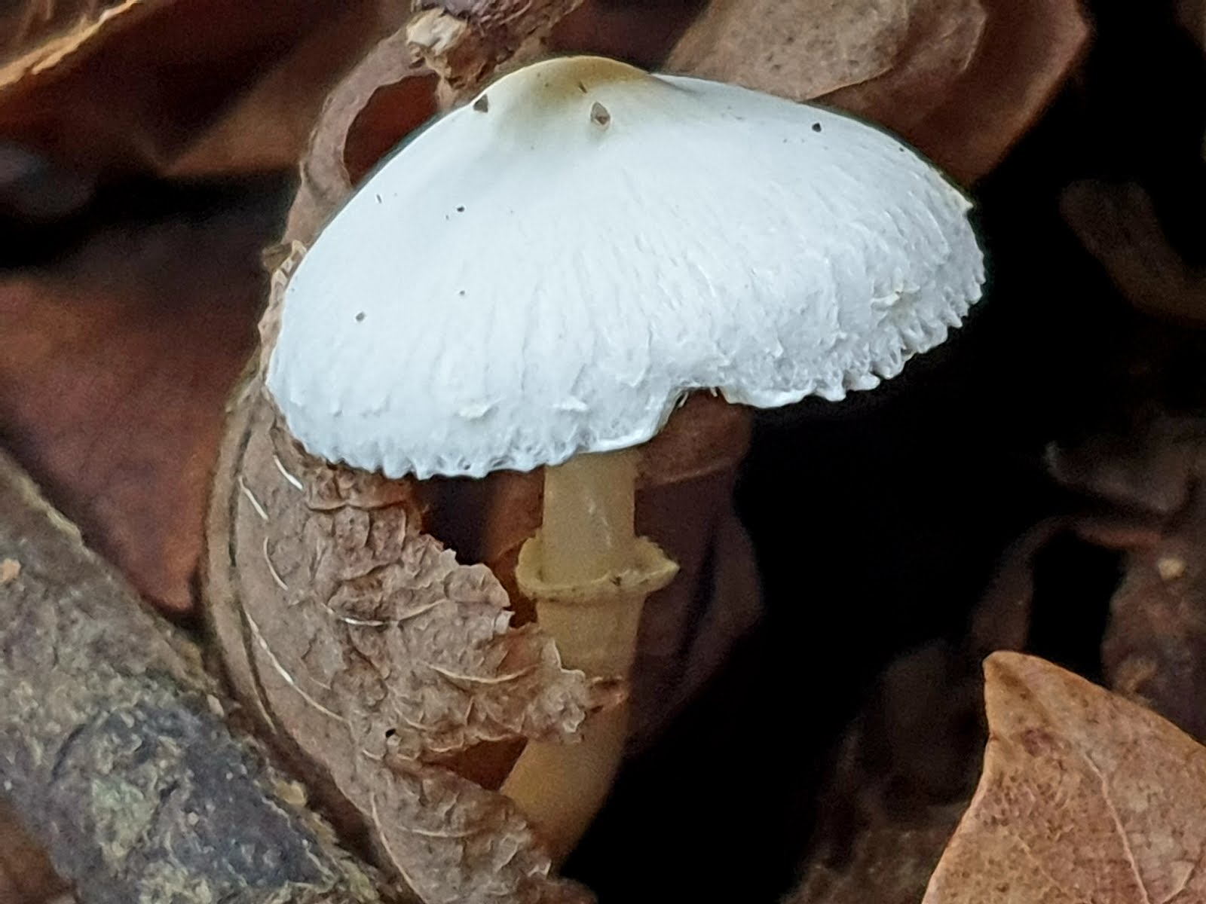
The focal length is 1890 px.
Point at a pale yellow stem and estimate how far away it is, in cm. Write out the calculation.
Location: (586, 632)
Opposite edges: (561, 856), (601, 455)
Span in the image = sqrt((601 - 561)**2 + (856 - 455)**2) = 403 px
Actual span ~ 2.5 cm
Depth = focal length * actual span / span in the image = 1890 * 2.5 / 403 = 11.7 cm
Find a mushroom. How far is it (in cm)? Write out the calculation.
Location: (604, 316)
Opposite edges: (357, 467), (888, 135)
Span in the image = sqrt((888 - 357)**2 + (467 - 135)**2) = 626 px
Actual span ~ 3.2 cm
Depth = focal length * actual span / span in the image = 1890 * 3.2 / 626 = 9.7 cm
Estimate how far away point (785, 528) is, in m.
0.14
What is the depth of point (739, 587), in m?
0.13
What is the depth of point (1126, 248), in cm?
12.9
